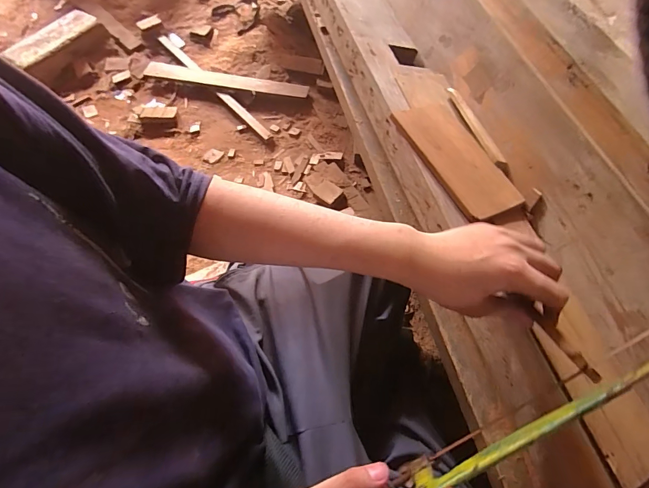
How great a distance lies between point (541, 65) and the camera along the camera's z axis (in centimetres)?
57.5

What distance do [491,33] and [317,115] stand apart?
1.790 feet

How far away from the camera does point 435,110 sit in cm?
59.2

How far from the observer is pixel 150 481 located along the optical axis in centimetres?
25.6

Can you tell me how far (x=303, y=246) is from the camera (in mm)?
372

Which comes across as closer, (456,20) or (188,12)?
(456,20)

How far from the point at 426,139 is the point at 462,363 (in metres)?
0.315

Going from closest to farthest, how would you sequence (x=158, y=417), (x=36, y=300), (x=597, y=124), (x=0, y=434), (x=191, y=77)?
(x=0, y=434), (x=36, y=300), (x=158, y=417), (x=597, y=124), (x=191, y=77)

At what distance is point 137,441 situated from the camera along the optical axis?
0.834ft

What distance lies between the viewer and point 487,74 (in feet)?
1.983

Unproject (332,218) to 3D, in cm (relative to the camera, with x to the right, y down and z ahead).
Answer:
(0.8, -2.4, 36.4)

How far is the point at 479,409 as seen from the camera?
1.431 ft

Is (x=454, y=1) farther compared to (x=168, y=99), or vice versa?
(x=168, y=99)

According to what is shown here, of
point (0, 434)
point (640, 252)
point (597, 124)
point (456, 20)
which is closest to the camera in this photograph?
point (0, 434)

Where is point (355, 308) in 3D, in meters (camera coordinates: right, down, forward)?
(0.048, 0.097, 0.557)

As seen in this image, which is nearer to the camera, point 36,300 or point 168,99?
point 36,300

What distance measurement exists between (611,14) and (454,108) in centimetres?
40.8

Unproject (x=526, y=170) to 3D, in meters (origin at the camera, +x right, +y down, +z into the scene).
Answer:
(0.300, -0.108, 0.546)

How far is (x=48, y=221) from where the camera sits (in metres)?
0.247

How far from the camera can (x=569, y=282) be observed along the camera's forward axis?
495mm

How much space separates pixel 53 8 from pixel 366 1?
133.2 cm

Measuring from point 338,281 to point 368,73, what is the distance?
0.344 metres

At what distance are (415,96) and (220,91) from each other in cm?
72.0
